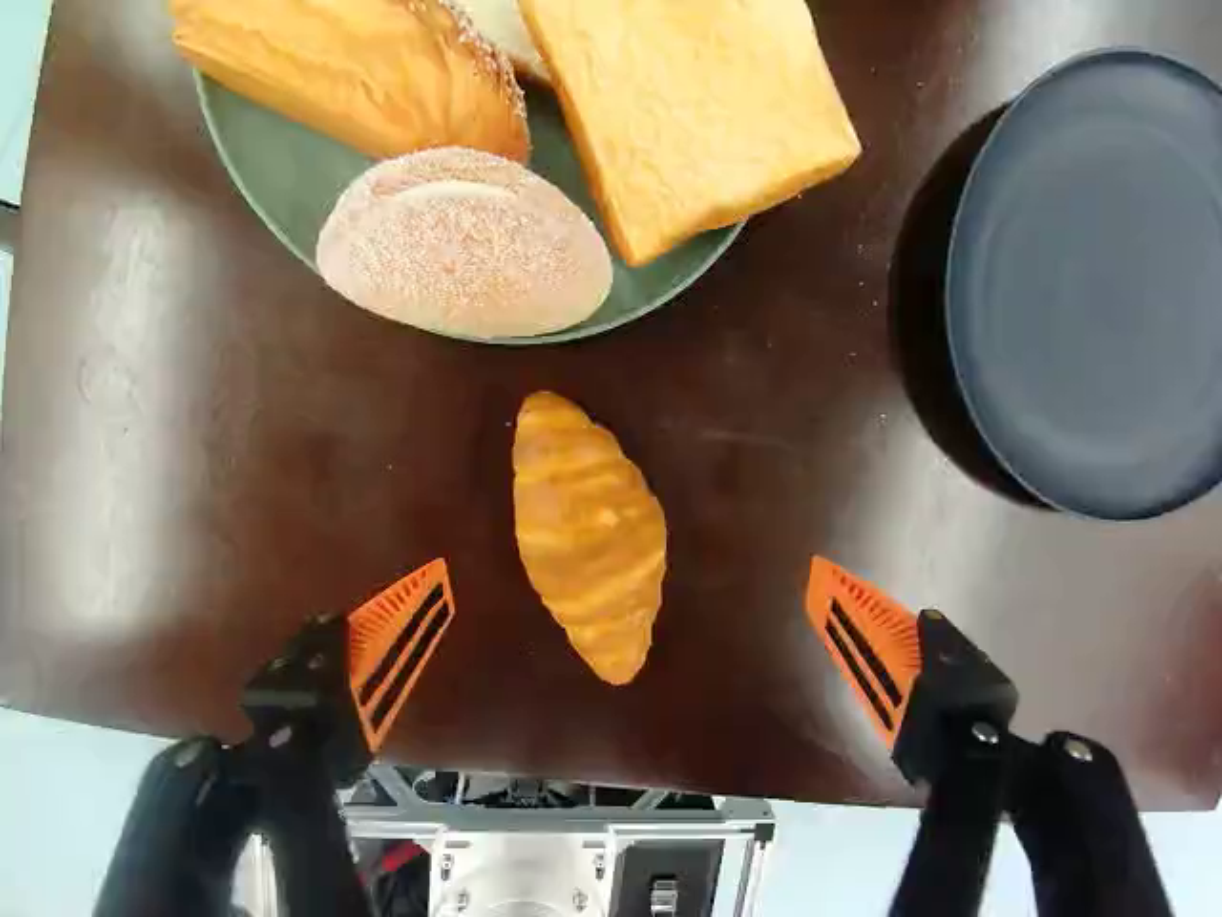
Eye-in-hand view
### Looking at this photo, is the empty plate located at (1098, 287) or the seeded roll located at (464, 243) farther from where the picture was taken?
Probably the empty plate.

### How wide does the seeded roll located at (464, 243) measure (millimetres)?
64 millimetres or so.

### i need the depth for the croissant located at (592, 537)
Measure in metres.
About 0.195 metres.

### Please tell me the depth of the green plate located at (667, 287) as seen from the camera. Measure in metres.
The depth is 0.214 metres.

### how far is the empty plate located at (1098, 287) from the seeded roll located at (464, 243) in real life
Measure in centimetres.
Around 34.0 centimetres.

